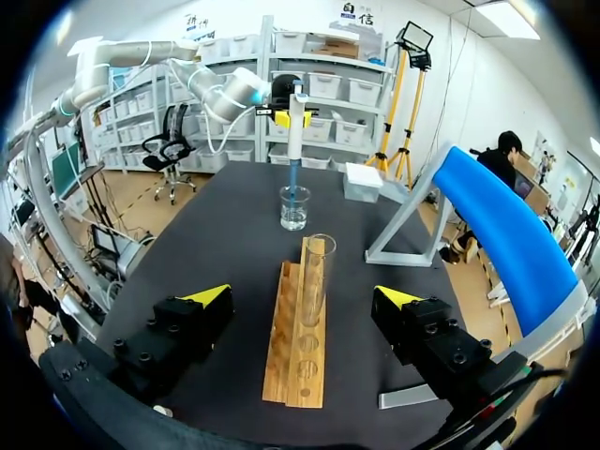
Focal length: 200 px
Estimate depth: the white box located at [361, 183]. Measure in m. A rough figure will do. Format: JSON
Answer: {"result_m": 0.54}
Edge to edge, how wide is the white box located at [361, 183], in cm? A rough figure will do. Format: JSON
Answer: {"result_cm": 11}
